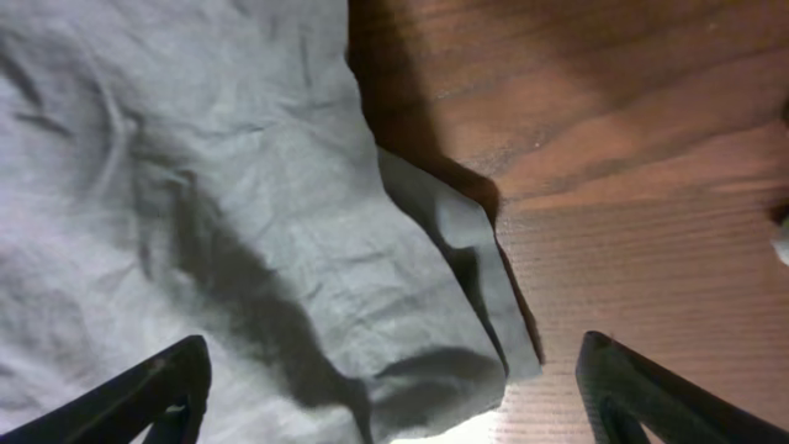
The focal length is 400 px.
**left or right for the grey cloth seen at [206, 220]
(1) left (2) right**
1

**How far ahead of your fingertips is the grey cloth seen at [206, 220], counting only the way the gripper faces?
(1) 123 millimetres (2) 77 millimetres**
1

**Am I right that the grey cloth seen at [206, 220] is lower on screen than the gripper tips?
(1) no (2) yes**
1

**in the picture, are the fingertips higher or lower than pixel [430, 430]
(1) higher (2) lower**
1

